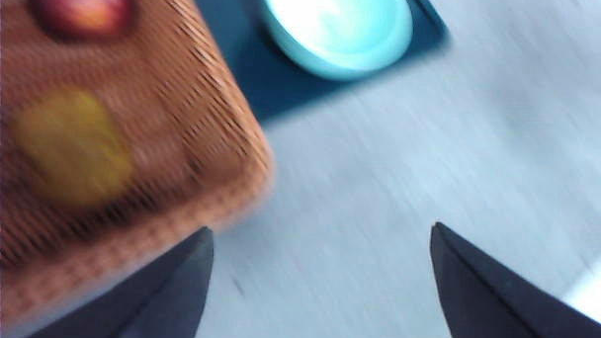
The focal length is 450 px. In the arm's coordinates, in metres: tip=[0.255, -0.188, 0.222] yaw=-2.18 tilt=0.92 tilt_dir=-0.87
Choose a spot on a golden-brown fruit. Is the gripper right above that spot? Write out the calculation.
Golden-brown fruit: pixel (68, 147)
Spot straight below the gripper: (227, 325)
Offset right in the image ≈ -0.102 m
Offset up in the image ≈ 0.079 m
Image right, in the arm's axes = (cos(yaw), sin(yaw)) = (cos(-2.18), sin(-2.18)) = (-0.572, -0.820)
Image up, in the arm's axes = (-sin(yaw), cos(yaw)) = (0.820, -0.572)
Move = offset right × image right + offset up × image up = -0.102 × (-0.572, -0.820) + 0.079 × (0.820, -0.572) = (0.123, 0.038) m
Goal = tip + move = (0.255, -0.188) + (0.123, 0.038) = (0.378, -0.150) m
Length of the move = √(0.123² + 0.038²) = 0.129 m
Lined up (within 0.02 m)? 0.129 ≥ 0.02, so no
